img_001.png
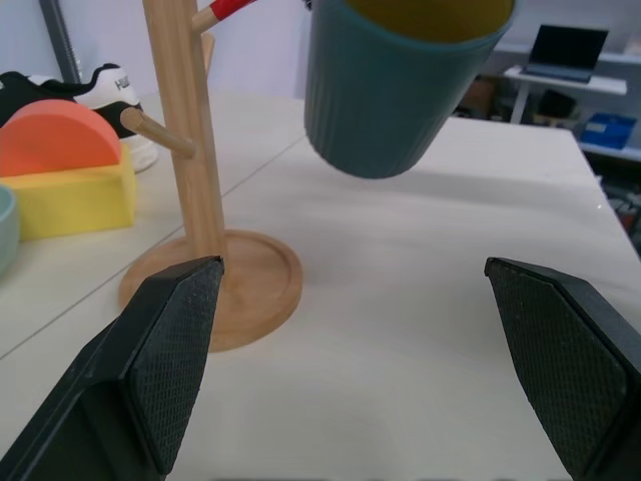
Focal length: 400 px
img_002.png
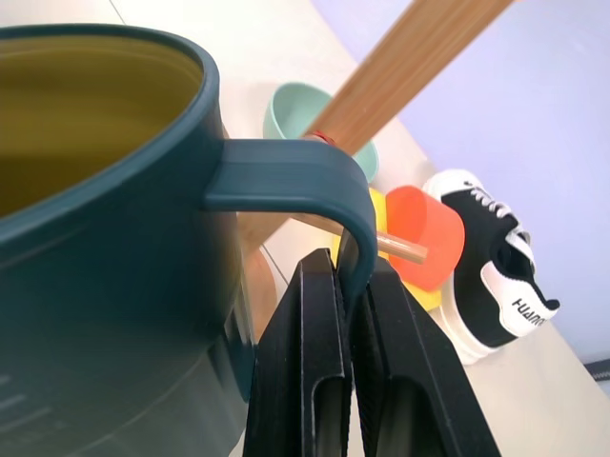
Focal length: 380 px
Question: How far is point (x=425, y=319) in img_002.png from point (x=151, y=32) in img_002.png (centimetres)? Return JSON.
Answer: {"answer_cm": 8.2}

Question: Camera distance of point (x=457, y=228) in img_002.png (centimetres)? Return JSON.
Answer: {"answer_cm": 34.4}

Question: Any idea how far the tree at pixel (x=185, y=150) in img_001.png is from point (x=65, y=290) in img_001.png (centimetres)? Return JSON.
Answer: {"answer_cm": 16.0}

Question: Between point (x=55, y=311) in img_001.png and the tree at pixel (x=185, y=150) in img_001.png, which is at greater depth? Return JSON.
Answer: {"answer": "point (x=55, y=311) in img_001.png"}

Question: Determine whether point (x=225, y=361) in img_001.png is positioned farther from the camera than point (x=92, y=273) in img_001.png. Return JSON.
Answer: {"answer": false}

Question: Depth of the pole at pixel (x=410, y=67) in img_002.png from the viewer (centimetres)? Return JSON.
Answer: {"answer_cm": 12.0}

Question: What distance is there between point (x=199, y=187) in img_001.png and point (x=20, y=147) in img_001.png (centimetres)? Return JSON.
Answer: {"answer_cm": 21.9}

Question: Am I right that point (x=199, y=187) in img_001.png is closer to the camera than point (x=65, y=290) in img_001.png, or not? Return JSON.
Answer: {"answer": true}

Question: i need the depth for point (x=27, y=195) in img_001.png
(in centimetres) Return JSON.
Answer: {"answer_cm": 33.4}

